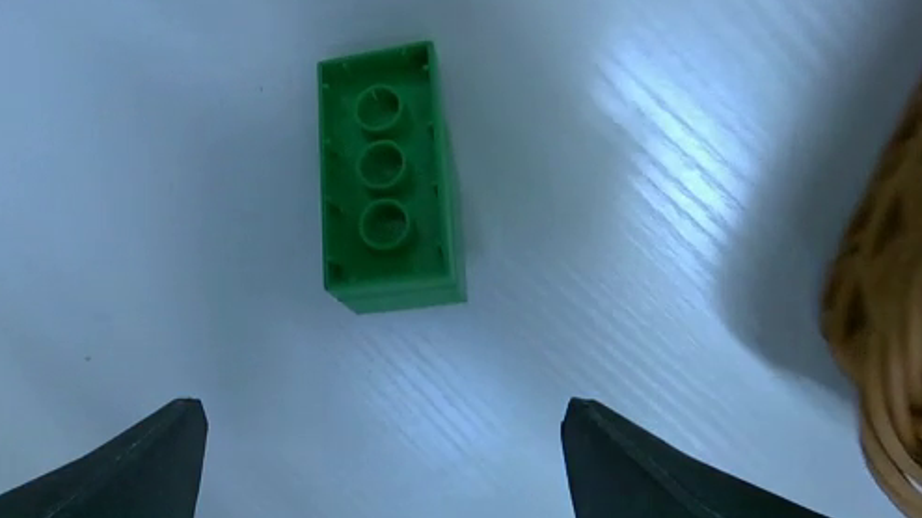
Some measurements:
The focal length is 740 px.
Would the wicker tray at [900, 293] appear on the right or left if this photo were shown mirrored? left
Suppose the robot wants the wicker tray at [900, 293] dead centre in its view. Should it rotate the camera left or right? right
